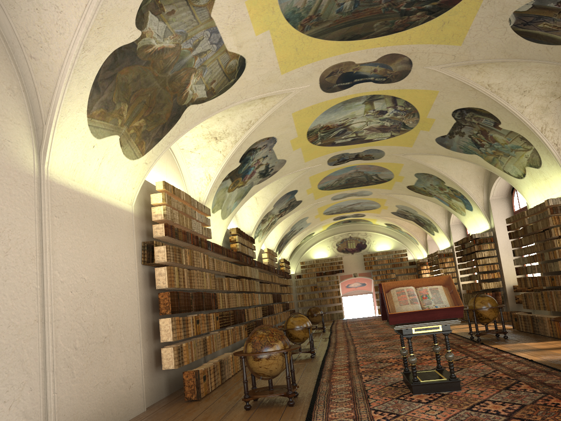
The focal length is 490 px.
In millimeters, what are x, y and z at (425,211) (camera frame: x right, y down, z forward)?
(8663, -497, 28930)

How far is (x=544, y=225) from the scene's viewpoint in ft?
45.7

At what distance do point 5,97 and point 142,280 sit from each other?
4.98m

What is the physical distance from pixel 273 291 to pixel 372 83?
15.2 m

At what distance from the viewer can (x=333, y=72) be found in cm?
1247

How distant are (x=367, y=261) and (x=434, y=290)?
30964 mm

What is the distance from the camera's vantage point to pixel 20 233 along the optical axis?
6.66 m

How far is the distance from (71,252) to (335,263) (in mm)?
31996

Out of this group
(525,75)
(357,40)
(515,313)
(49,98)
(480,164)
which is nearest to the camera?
(49,98)

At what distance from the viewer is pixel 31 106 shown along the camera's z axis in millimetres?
7277

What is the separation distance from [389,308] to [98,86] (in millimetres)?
6064

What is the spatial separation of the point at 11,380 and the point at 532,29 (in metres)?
11.1

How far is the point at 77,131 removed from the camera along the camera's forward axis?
783 cm

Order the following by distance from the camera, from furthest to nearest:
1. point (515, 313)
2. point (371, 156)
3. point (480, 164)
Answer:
1. point (371, 156)
2. point (480, 164)
3. point (515, 313)

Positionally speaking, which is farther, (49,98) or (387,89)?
(387,89)

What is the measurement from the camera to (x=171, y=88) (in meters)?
9.52

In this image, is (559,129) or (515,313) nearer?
(559,129)

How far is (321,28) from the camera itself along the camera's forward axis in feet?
33.9

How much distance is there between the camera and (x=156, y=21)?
7784 millimetres

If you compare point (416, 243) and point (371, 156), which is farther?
point (416, 243)

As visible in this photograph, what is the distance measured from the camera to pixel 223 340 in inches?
566

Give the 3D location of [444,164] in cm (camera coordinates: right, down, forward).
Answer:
(694, -235, 2061)

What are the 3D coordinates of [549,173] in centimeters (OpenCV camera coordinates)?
(813, -141, 1470)
